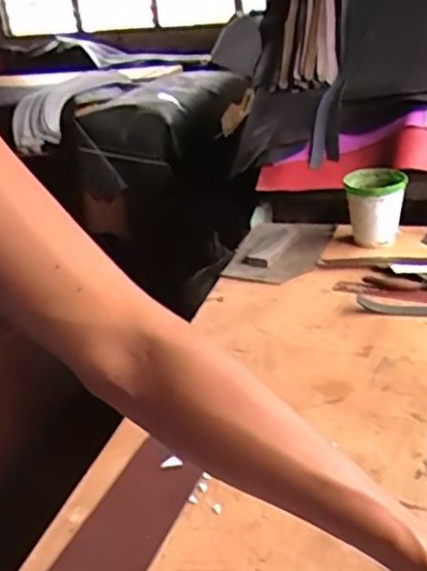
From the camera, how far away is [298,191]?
148.3 cm

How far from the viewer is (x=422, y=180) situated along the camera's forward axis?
4.449 feet

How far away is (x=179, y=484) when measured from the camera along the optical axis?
0.74m

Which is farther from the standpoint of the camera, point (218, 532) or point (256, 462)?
point (218, 532)

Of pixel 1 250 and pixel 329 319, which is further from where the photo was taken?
pixel 329 319

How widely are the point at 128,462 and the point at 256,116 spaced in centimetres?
130.1

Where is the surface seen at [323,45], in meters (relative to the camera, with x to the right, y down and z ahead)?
(0.310, -0.671, 1.787)

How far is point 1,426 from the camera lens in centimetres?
68.6

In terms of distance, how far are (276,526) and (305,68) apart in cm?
139.8

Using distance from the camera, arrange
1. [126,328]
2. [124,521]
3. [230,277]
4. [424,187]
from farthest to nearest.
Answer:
[424,187], [230,277], [124,521], [126,328]

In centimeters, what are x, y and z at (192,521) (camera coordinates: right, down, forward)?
(-2.3, 25.7, 66.7)

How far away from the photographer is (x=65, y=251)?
0.32m

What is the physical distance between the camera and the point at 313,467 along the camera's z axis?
1.255ft

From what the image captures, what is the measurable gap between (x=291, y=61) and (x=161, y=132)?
2.084 ft

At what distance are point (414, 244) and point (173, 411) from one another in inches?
38.22

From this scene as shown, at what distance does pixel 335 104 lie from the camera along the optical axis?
1626 mm

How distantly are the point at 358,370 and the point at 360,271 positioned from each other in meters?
0.29

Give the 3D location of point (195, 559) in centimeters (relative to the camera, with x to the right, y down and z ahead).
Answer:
(-1.8, 27.9, 61.9)

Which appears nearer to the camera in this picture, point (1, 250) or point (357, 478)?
point (1, 250)

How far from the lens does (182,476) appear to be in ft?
2.44

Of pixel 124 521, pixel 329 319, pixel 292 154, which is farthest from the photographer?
pixel 292 154

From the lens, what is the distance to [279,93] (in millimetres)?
1759

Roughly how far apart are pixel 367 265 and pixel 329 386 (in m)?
0.39
